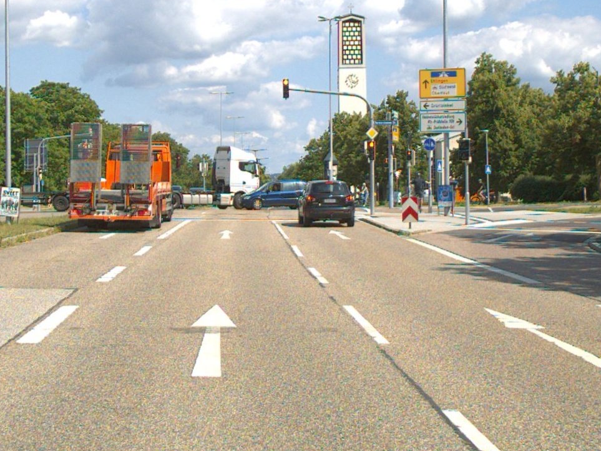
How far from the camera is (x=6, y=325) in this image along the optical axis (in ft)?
35.9

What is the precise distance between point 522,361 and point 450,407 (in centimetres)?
219

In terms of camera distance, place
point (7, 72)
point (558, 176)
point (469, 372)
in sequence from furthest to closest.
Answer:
point (558, 176)
point (7, 72)
point (469, 372)

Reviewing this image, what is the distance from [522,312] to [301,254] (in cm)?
1000

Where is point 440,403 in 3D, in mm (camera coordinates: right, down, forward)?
(997, 1211, 7304)

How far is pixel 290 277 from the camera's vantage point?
1694 cm

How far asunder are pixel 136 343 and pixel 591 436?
184 inches

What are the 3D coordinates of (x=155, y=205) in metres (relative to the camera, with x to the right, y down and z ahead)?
(-4.64, -0.62, 32.01)

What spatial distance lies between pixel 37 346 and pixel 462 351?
3994 millimetres

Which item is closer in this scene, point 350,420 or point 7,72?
point 350,420

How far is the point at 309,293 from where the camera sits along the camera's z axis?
1450cm

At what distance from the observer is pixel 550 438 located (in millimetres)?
6391

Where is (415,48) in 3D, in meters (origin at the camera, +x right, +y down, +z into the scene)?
(4.85, -7.12, 42.55)

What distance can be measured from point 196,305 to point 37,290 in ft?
9.90

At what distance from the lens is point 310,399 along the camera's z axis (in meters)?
7.36

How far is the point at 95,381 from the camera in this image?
25.9 feet

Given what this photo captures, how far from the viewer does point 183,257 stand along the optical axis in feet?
68.8

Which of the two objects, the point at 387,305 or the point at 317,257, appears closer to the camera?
the point at 387,305

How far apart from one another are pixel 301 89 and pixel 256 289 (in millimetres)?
31496

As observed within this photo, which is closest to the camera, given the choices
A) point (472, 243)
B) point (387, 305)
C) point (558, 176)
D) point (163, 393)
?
point (163, 393)

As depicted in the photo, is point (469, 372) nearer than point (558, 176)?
Yes

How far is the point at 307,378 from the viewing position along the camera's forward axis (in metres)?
8.19

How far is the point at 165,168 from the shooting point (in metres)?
39.0
